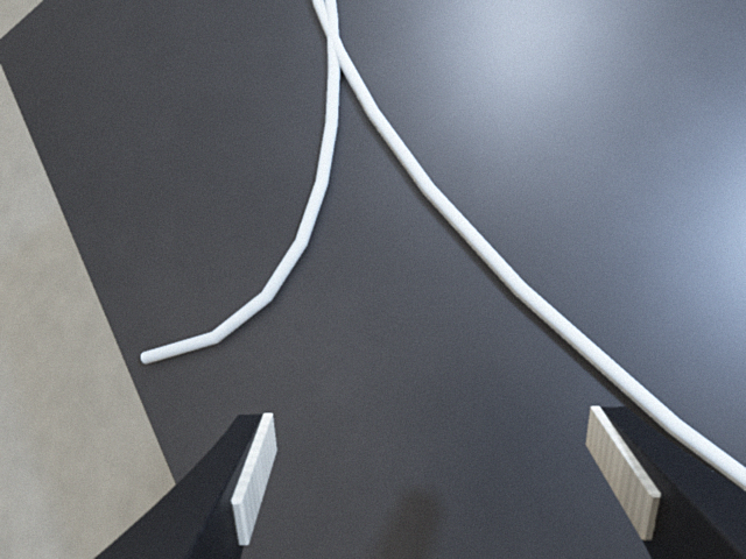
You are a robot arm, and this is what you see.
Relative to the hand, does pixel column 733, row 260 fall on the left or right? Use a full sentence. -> To bring the tool in line with pixel column 733, row 260, nudge it right.
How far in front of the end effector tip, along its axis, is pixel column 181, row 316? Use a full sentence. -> To be level with pixel column 181, row 316, the gripper must still advance 12.9 cm.
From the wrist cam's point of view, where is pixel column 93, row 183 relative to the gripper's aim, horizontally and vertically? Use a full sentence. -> Aligning the claw with pixel column 93, row 183 in the end effector's frame takes 18.6 cm left and 3.3 cm up.
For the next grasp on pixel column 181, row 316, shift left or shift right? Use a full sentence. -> To line up with pixel column 181, row 316, the gripper must shift left.
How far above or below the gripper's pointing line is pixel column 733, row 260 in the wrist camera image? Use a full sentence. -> In the tool frame, pixel column 733, row 260's up/down displacement from the approach line is 2.2 cm up.
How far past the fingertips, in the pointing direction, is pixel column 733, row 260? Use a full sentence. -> The approach depth from the fingertips to pixel column 733, row 260 is about 7.6 cm.
